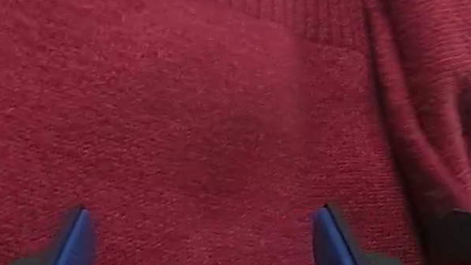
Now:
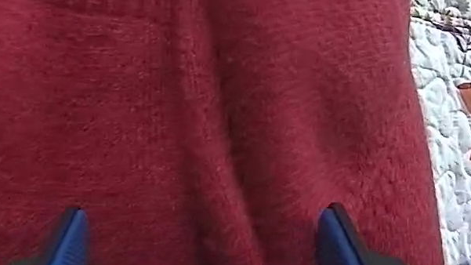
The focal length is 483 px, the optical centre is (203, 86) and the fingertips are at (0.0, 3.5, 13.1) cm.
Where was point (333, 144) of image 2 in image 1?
[470, 142]
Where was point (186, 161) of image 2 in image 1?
[395, 151]
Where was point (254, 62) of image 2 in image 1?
[430, 82]
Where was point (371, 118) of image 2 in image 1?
out of view
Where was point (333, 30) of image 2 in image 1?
out of view
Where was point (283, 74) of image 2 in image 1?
[448, 93]
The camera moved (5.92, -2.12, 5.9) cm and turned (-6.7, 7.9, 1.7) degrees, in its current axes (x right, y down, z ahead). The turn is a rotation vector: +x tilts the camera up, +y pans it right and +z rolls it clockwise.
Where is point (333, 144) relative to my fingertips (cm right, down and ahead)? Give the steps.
In image 1: (470, 142)
Lens distortion: noticeable, but triangulation still works here
Without the rotation = (470, 142) rotated by (6.7, -7.9, -1.7) degrees = (388, 77)
Parallax in y = 77 - 144 = -67 px
Pixels from centre = 77 - 86 = -9 px
Depth = (focal length × move down - pixels from centre × move ahead) / parallax = (483 × (-2.12) - (-9) × 5.9) / (-67) = (-1023.96 - (-53.1)) / (-67) = -970.86 / (-67) = 14.5 cm
Right of the camera = (x - centre x) × depth / focal length = (333 - 203) × 14.5 / 483 = 3.9 cm
Down from the camera = (y - centre y) × depth / focal length = (144 - 86) × 14.5 / 483 = 1.7 cm
From the fingertips = (right, down, depth) - fingertips = (3.9, 1.7, 14.5) - (0.0, 3.5, 13.1) = (3.9, -1.8, 1.4) cm
Between the fingers? no
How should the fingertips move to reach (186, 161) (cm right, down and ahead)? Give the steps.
In image 1: (395, 151)
Lens distortion: too large to triangulate
Estimated depth ≈ 13.7 cm
Right of the camera = (x - centre x) × depth / focal length = (186 - 203) × 13.7 / 483 = -0.5 cm
Down from the camera = (y - centre y) × depth / focal length = (161 - 86) × 13.7 / 483 = 2.1 cm
From the fingertips = (right, down, depth) - fingertips = (-0.5, 2.1, 13.7) - (0.0, 3.5, 13.1) = (-0.5, -1.4, 0.6) cm
Between the fingers? maybe
